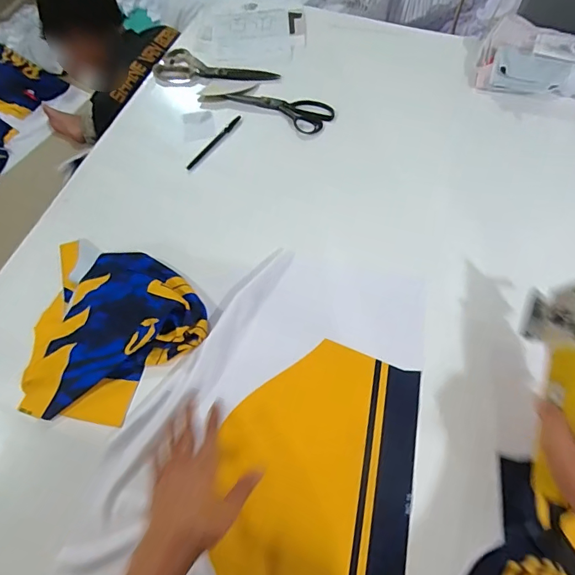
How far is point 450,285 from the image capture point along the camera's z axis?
2.043ft

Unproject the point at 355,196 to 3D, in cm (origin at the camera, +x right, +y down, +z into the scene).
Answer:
(12.1, -16.2, 75.4)

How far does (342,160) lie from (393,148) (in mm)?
96

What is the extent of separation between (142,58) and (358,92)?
29.86 inches

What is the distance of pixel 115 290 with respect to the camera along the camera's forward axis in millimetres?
615

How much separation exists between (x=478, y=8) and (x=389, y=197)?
1.113m

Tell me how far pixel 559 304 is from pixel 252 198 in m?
0.484

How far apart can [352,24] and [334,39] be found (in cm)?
6.4

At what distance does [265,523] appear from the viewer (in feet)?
1.656

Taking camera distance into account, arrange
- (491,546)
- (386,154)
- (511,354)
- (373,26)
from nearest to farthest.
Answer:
(491,546) < (511,354) < (386,154) < (373,26)

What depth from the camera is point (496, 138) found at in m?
0.760

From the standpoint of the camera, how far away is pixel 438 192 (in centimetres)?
75.0

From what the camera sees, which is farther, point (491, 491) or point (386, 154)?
point (386, 154)

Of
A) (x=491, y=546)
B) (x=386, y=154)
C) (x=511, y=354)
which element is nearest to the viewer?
(x=491, y=546)

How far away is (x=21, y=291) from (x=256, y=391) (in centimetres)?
40.5

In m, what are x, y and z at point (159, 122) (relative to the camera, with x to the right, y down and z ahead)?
(-0.231, -0.298, 0.771)

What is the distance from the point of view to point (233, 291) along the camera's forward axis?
63.4 cm

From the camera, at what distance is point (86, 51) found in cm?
125.7

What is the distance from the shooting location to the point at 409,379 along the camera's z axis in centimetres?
57.0

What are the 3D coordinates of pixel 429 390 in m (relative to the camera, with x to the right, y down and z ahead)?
(0.188, 0.137, 0.563)

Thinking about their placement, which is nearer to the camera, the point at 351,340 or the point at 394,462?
the point at 394,462

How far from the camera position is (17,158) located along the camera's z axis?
1925 millimetres
